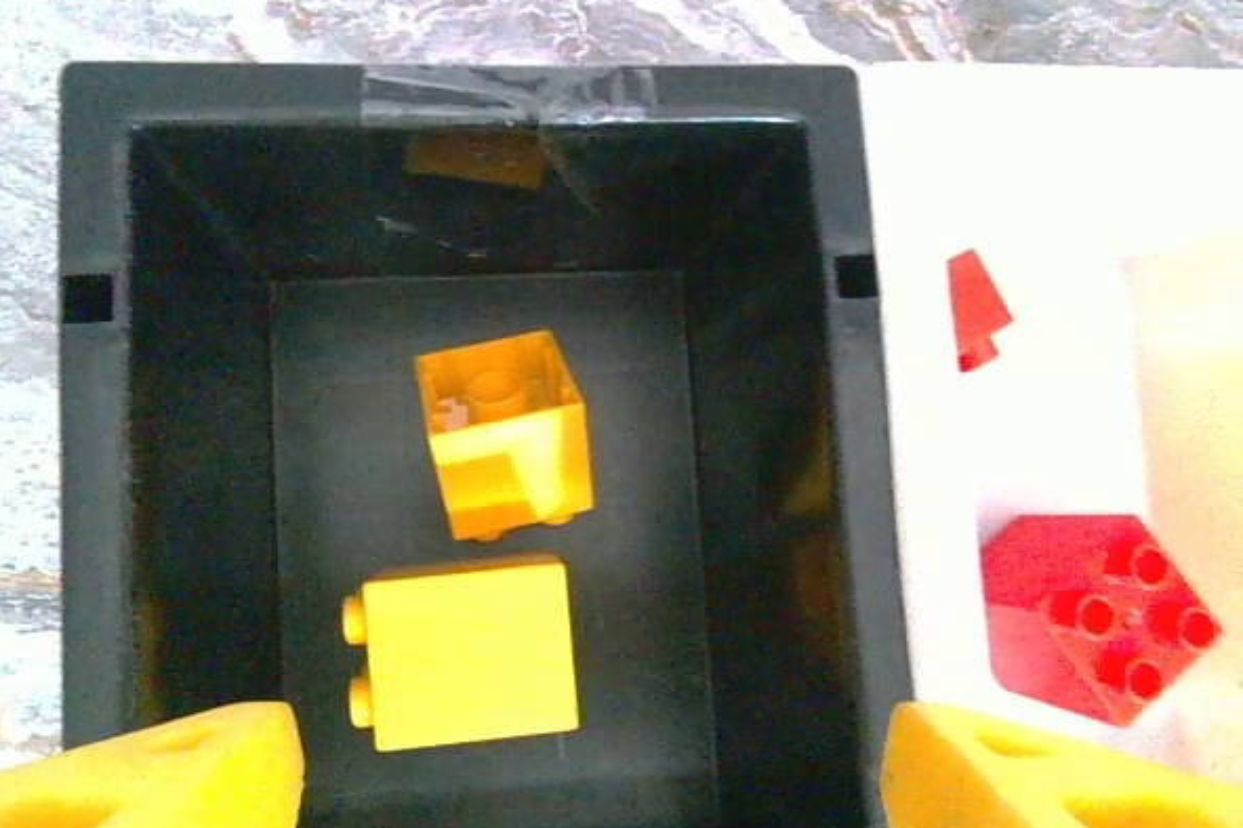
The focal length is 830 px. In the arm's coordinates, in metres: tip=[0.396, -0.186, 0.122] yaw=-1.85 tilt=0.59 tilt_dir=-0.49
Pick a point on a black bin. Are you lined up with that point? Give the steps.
Black bin: at (97, 463)
Where the gripper would land: (543, 670)
Offset right in the picture: about -0.064 m
Offset up in the picture: about 0.035 m
Picture right, in the arm's axes = (cos(yaw), sin(yaw)) = (cos(-1.85), sin(-1.85)) = (-0.276, -0.961)
Picture up, in the arm's axes = (-sin(yaw), cos(yaw)) = (0.961, -0.276)
Move = offset right * picture right + offset up * picture up = -0.064 * (-0.276, -0.961) + 0.035 * (0.961, -0.276) = (0.051, 0.052) m
Target = tip + move = (0.396, -0.186) + (0.051, 0.052) = (0.447, -0.134) m
Distance to move = sqrt(0.051^2 + 0.052^2) = 0.073 m
Lined up (within 0.02 m)? 0.073 >= 0.02, so no
